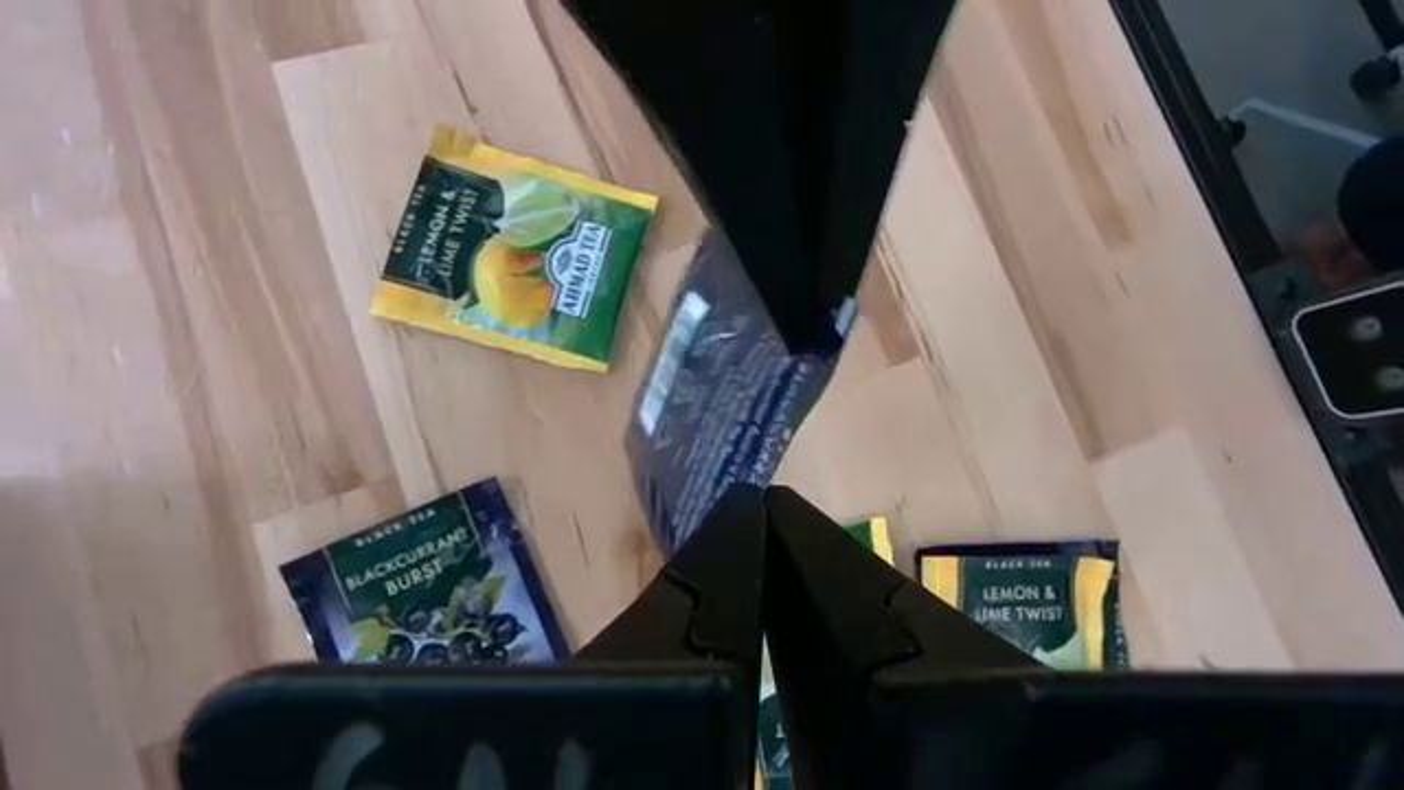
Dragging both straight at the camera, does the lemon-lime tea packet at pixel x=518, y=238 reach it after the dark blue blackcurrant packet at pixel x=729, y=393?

Yes

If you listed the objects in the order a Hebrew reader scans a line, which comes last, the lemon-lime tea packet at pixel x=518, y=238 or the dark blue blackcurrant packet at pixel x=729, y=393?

The lemon-lime tea packet

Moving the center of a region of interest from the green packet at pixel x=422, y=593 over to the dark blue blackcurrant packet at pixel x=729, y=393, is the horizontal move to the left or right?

Right

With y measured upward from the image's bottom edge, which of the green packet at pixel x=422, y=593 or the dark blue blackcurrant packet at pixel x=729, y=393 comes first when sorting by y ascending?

The green packet

